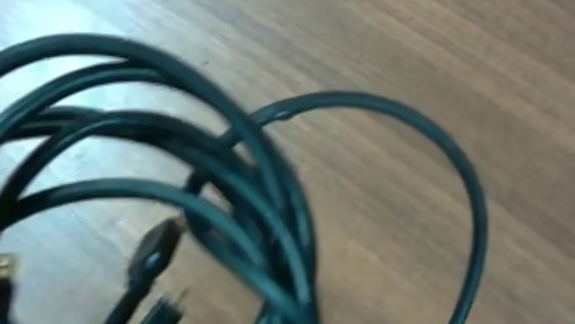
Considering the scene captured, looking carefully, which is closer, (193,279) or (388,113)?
(193,279)

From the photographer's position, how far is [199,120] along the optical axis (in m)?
0.33

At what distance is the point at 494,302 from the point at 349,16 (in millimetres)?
191

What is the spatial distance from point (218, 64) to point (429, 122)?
0.13 m

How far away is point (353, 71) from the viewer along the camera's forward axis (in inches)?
13.56

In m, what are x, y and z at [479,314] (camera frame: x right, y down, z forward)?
(0.102, 0.082, 0.302)

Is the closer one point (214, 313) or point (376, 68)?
point (214, 313)

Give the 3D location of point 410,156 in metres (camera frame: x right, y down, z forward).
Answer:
(0.071, -0.003, 0.328)

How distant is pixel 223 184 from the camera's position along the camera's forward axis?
0.463ft

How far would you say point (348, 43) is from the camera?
35.1cm

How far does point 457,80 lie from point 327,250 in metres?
0.13

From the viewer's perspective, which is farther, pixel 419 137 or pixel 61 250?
pixel 419 137

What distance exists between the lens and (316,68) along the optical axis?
0.34 meters

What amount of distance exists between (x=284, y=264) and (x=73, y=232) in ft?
0.71

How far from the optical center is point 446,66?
347 mm

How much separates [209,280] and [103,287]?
0.198 ft

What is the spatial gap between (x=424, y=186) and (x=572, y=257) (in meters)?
0.09

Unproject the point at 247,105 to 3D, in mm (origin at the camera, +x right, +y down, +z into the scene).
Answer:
(-26, -35, 336)

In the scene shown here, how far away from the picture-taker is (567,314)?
0.996ft

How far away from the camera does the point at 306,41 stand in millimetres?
350

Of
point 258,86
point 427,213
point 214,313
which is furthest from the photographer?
point 258,86

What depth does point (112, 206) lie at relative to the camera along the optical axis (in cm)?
31.2

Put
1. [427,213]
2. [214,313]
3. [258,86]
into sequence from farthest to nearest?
[258,86]
[427,213]
[214,313]
